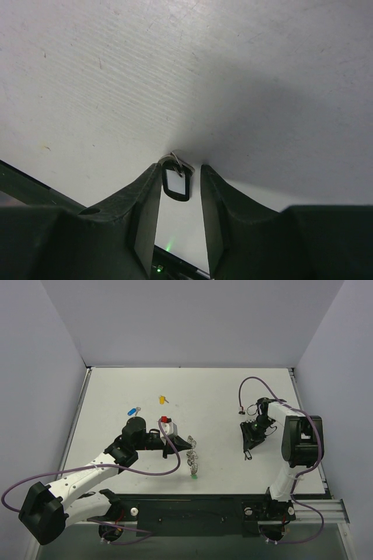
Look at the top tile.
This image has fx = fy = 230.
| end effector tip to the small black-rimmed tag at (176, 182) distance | 25 millimeters |
